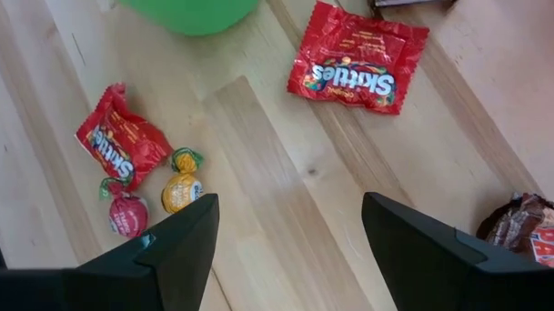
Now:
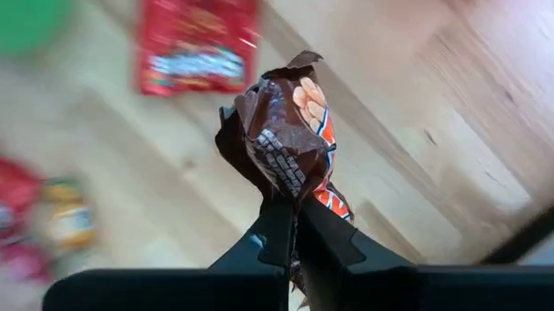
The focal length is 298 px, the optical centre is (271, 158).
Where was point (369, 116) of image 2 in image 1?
[523, 172]
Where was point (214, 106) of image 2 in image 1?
[355, 121]
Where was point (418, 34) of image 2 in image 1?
out of view
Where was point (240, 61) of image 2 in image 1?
[395, 84]
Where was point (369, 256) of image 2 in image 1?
on the gripper
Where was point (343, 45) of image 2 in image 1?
[508, 92]
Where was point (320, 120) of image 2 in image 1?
moved
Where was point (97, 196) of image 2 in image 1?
[212, 178]
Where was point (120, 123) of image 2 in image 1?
[258, 114]
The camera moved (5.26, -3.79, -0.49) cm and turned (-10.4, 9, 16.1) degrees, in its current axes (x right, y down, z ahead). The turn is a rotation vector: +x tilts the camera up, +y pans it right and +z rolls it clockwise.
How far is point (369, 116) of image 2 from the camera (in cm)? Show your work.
In image 1: (523, 172)
Lens distortion: small
Corrected for the turn = (523, 172) rotated by (10.4, -9, -16.1) degrees = (445, 61)
Parallax in x = 445 - 369 = 76 px
Pixels from centre = 445 - 271 = 174 px
Depth = (focal length × move right - pixels from centre × move ahead) / parallax = (298 × 5.26 - 174 × (-0.49)) / 76 = (1567.48 - (-85.26)) / 76 = 1652.74 / 76 = 21.7 cm
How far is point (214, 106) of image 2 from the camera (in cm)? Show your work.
In image 1: (355, 121)
Lens distortion: small
Corrected for the turn = (355, 121) rotated by (10.4, -9, -16.1) degrees = (288, 51)
Parallax in x = 288 - 214 = 74 px
Pixels from centre = 288 - 271 = 17 px
Depth = (focal length × move right - pixels from centre × move ahead) / parallax = (298 × 5.26 - 17 × (-0.49)) / 74 = (1567.48 - (-8.33)) / 74 = 1575.81 / 74 = 21.3 cm
